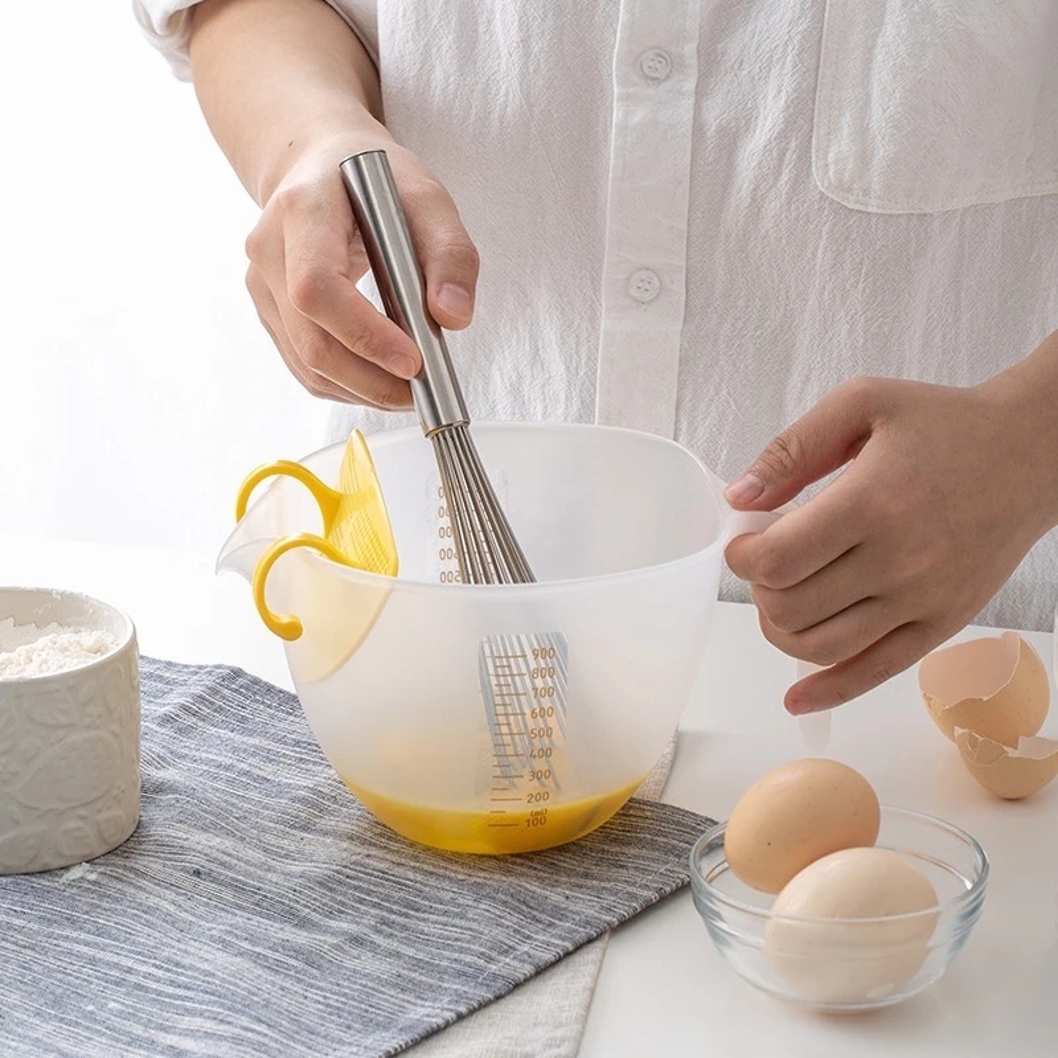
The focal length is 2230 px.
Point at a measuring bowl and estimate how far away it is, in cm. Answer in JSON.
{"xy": [504, 653], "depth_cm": 74.7}
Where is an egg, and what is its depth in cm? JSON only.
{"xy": [852, 926], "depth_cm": 67.8}
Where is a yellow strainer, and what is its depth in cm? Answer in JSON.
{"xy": [339, 544], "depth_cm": 81.7}
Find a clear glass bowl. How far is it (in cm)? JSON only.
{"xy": [847, 943], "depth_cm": 67.9}
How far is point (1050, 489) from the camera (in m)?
0.798
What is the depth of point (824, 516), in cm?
75.2
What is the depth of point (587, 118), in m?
0.998
